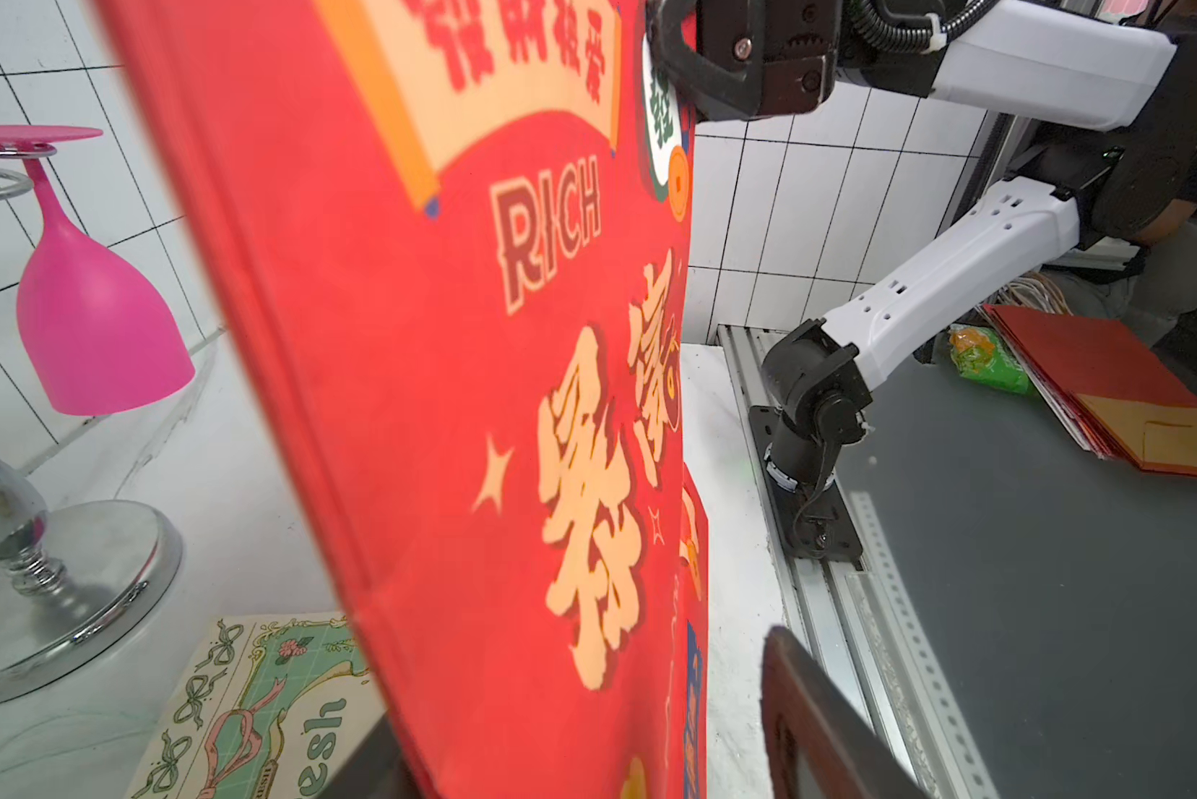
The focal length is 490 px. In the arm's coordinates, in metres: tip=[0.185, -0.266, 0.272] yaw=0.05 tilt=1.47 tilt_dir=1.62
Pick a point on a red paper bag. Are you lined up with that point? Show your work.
Red paper bag: at (425, 130)
Going straight down, the gripper lands at: (602, 647)
Error right in the image ≈ -0.021 m
Error up in the image ≈ 0.002 m
Image right, in the arm's axes = (cos(yaw), sin(yaw)) = (cos(0.05), sin(0.05)) = (0.999, 0.050)
Image up, in the arm's axes = (-sin(yaw), cos(yaw)) = (-0.050, 0.999)
Move = error right × image right + error up × image up = -0.021 × (0.999, 0.050) + 0.002 × (-0.050, 0.999) = (-0.021, 0.001) m
Goal = tip + move = (0.185, -0.266) + (-0.021, 0.001) = (0.164, -0.265) m
Length of the move = √((-0.021)² + 0.001²) = 0.021 m
Lined up (within 0.02 m)? 0.021 ≥ 0.02, so no
